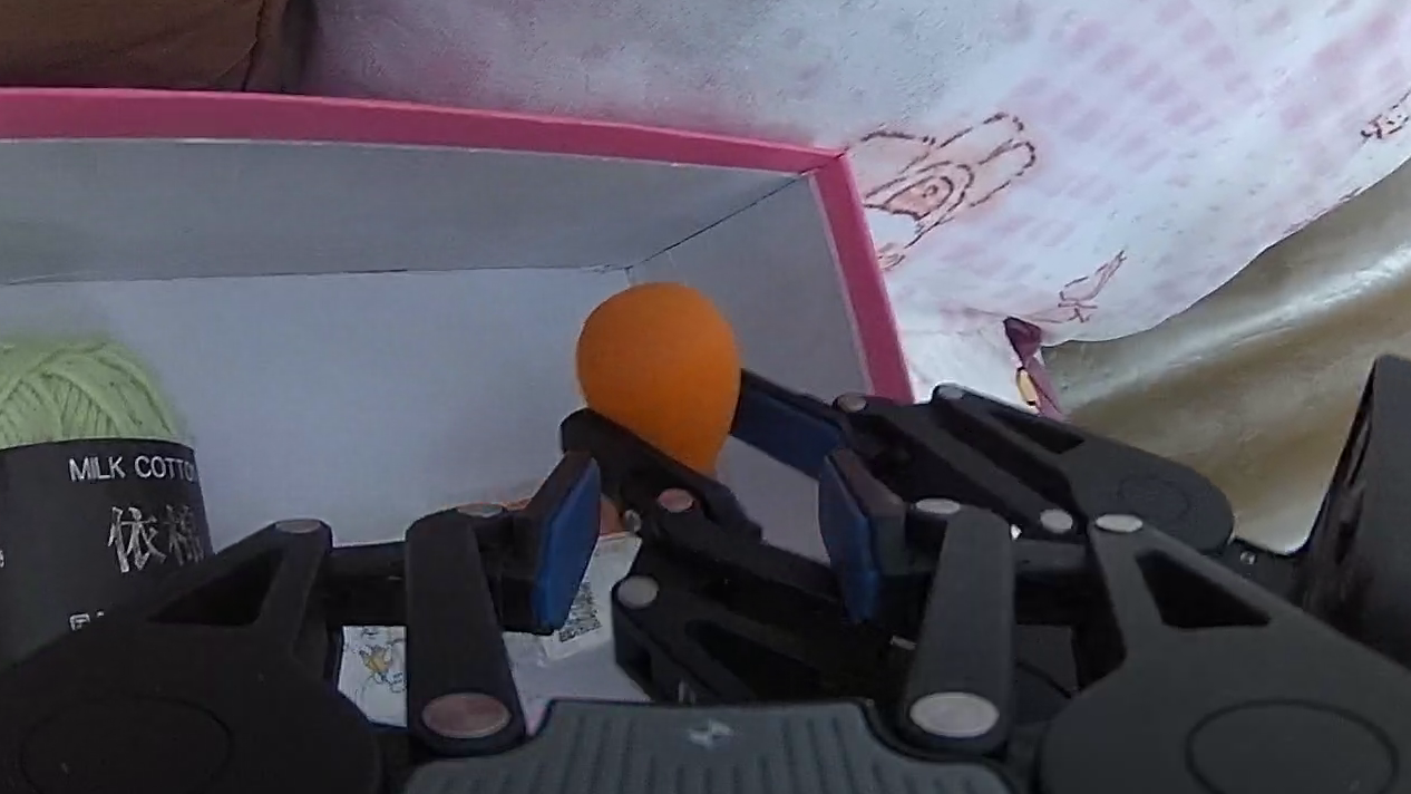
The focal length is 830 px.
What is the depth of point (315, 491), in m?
0.218
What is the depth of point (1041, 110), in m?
0.268
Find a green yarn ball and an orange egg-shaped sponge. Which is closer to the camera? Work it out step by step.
Green yarn ball: at (124, 394), depth ~ 14.2 cm
Orange egg-shaped sponge: at (655, 354), depth ~ 18.9 cm
Compare the depths: 14.2 < 18.9
Answer: green yarn ball
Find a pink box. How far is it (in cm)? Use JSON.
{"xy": [359, 293], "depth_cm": 24.5}
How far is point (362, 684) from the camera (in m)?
0.189
